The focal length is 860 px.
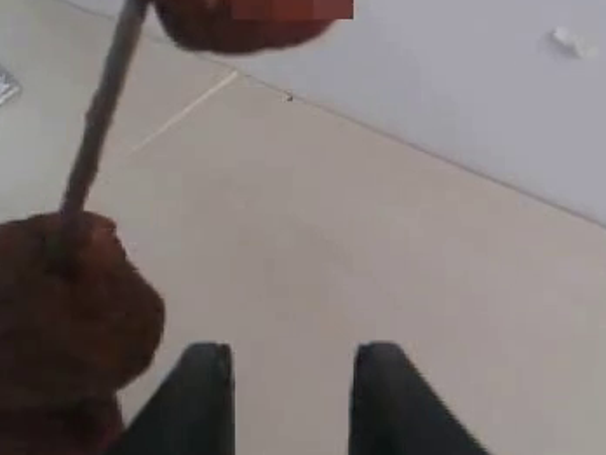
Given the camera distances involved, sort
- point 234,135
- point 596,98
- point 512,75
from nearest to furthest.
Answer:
point 596,98
point 512,75
point 234,135

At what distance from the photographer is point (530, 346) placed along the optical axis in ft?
1.43

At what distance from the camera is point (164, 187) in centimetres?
73.8

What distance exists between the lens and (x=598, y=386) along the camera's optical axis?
40.1 cm

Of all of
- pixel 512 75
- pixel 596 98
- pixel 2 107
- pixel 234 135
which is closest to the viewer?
pixel 596 98

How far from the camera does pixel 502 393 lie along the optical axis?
419 mm

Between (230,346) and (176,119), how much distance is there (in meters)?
0.36

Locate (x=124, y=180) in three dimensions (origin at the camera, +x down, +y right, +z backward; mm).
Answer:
(-43, -164, -785)

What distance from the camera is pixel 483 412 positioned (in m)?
0.41

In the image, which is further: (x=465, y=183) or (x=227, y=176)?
(x=227, y=176)

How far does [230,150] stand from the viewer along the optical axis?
72.9 centimetres

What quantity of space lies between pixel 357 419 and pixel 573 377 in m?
0.33

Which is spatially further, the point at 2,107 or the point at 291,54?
the point at 2,107

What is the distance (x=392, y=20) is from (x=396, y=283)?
0.15 m

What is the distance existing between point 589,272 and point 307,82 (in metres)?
0.31

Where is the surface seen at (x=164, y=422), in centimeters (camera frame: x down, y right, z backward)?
(2.1, -1.5, -9.4)

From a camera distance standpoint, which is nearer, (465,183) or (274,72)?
(465,183)

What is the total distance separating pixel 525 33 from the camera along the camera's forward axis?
15.60 inches

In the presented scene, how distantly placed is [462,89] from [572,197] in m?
0.08

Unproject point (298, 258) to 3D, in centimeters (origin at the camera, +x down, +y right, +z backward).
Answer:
(2.1, -0.3, -56.9)

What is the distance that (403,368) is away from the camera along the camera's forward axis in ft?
0.36

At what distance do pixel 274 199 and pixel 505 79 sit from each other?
24.4 centimetres

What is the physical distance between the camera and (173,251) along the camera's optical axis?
64.8 cm
